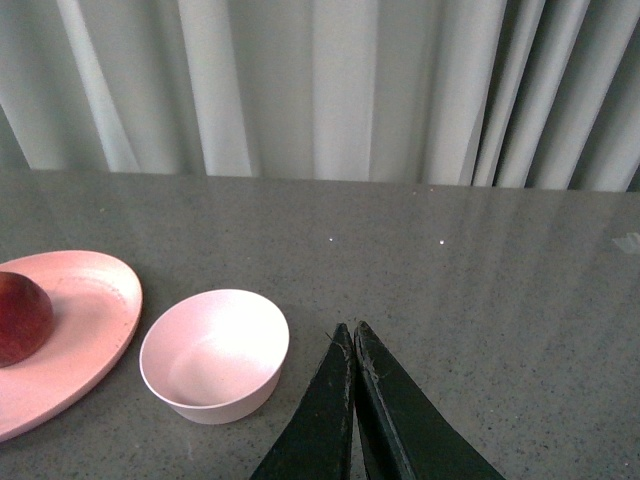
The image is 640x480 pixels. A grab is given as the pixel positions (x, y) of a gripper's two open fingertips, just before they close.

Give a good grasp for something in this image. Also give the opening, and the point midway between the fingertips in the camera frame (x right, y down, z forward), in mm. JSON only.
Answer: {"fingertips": [[232, 336], [299, 318]], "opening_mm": 65, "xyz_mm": [-50, 77, 374]}

